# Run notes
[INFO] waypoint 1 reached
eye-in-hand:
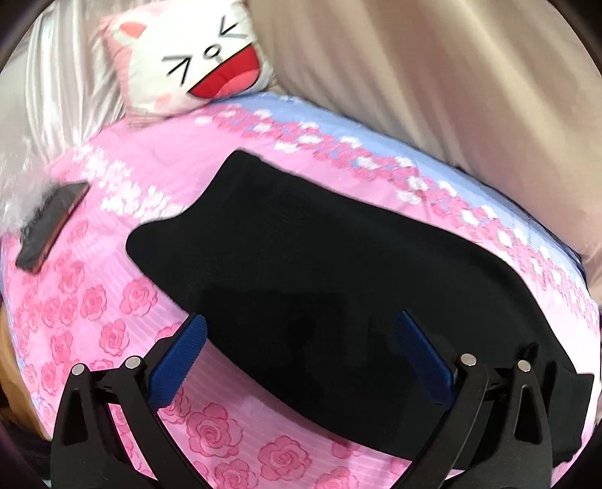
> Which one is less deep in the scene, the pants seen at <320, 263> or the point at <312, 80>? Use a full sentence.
Between the pants seen at <320, 263> and the point at <312, 80>, the one more in the foreground is the pants seen at <320, 263>.
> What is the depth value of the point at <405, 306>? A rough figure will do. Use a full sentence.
The point at <405, 306> lies at roughly 168 mm from the camera.
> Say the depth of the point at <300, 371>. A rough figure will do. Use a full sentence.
By my estimate, the point at <300, 371> is 135 mm from the camera.
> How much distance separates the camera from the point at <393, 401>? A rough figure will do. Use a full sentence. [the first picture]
The depth of the point at <393, 401> is 121 mm.
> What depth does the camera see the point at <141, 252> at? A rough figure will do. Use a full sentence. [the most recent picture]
Looking through the camera, the point at <141, 252> is about 174 mm away.
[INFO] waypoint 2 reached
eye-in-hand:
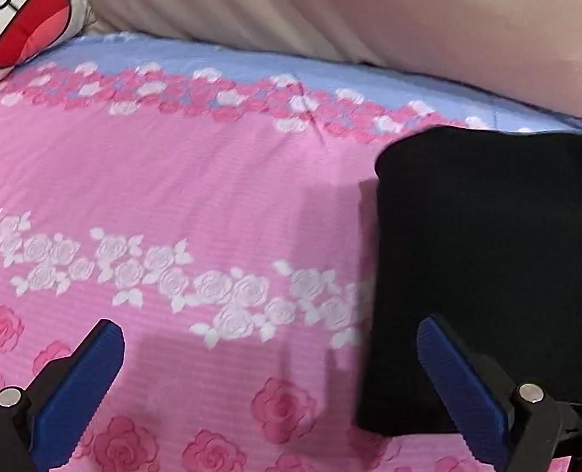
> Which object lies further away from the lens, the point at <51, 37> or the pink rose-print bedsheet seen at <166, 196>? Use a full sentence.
Of the pair the point at <51, 37> and the pink rose-print bedsheet seen at <166, 196>, the one farther out is the point at <51, 37>.
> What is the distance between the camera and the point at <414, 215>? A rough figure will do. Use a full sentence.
The point at <414, 215> appears at a camera distance of 215 mm.
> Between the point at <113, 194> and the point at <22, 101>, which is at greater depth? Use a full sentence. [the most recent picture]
Between the point at <113, 194> and the point at <22, 101>, the more distant from the lens is the point at <22, 101>.
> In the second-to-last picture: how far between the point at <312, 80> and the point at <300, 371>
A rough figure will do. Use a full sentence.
distance from the point at <312, 80> to the point at <300, 371> is roughly 514 mm
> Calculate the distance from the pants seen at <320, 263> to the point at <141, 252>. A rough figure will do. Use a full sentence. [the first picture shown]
From the pants seen at <320, 263> to the point at <141, 252> it is 160 mm.
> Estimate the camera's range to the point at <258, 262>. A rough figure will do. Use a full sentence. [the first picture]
The camera's distance to the point at <258, 262> comes out to 182 mm.
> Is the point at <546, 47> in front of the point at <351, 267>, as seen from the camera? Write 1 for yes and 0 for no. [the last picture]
0
